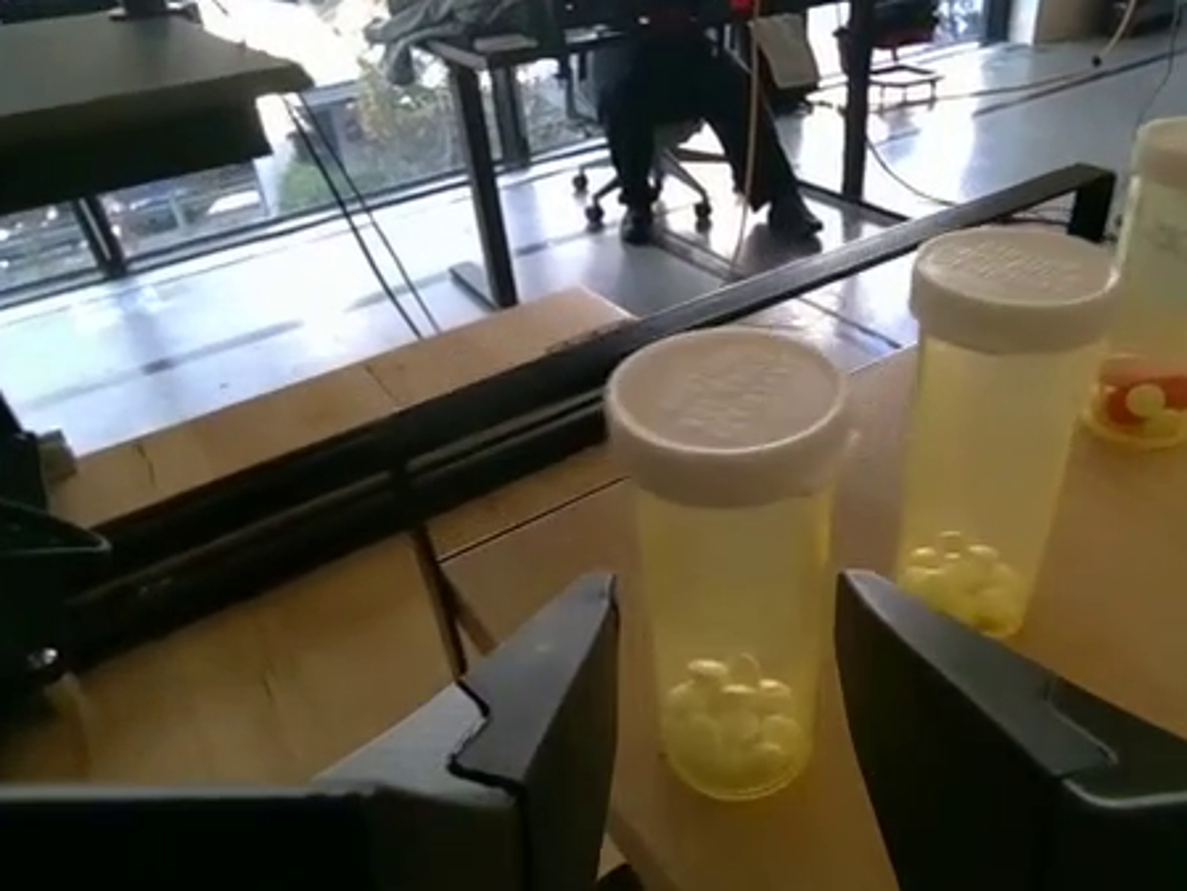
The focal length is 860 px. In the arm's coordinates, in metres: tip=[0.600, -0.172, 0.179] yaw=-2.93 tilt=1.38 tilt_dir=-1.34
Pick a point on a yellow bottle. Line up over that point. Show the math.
Yellow bottle: pixel (728, 395)
Where the gripper would land: (743, 602)
Error right in the image ~ -0.001 m
Error up in the image ~ 0.003 m
Image right, in the arm's axes = (cos(yaw), sin(yaw)) = (cos(-2.93), sin(-2.93)) = (-0.978, -0.210)
Image up, in the arm's axes = (-sin(yaw), cos(yaw)) = (0.210, -0.978)
Move = error right * image right + error up * image up = -0.001 * (-0.978, -0.210) + 0.003 * (0.210, -0.978) = (0.002, -0.003) m
Target = tip + move = (0.600, -0.172) + (0.002, -0.003) = (0.602, -0.175) m
Distance to move = sqrt(0.002**2 + (-0.003)**2) = 0.004 m
Lined up already (within 0.02 m)? 0.004 < 0.02, so yes
